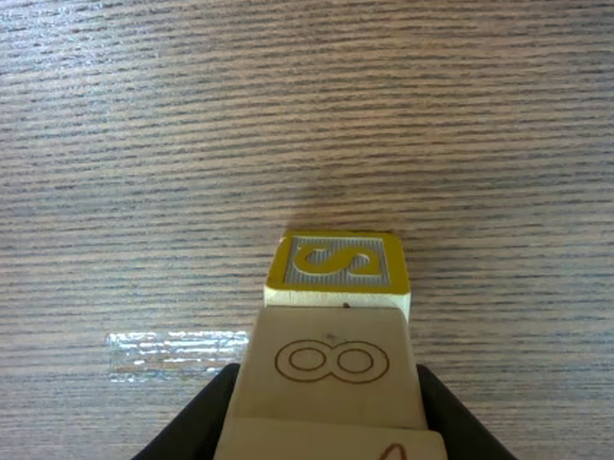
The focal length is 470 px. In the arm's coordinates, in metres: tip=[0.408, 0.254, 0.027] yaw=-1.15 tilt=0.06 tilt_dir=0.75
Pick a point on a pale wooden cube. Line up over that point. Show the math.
Pale wooden cube: pixel (329, 373)
Where the gripper would land: (330, 291)
Offset right in the image ≈ 0.001 m
Offset up in the image ≈ 0.014 m (measured parallel to the ground, though from here the point appears below the landing spot)
Image right, in the arm's axes = (cos(yaw), sin(yaw)) = (cos(-1.15), sin(-1.15)) = (0.408, -0.913)
Image up, in the arm's axes = (-sin(yaw), cos(yaw)) = (0.913, 0.408)
Move = offset right × image right + offset up × image up = 0.001 × (0.408, -0.913) + 0.014 × (0.913, 0.408) = (0.013, 0.005) m
Goal = tip + move = (0.408, 0.254) + (0.013, 0.005) = (0.421, 0.259) m
Length of the move = √(0.013² + 0.005²) = 0.014 m
Already lined up (within 0.02 m)? 0.014 < 0.02, so yes
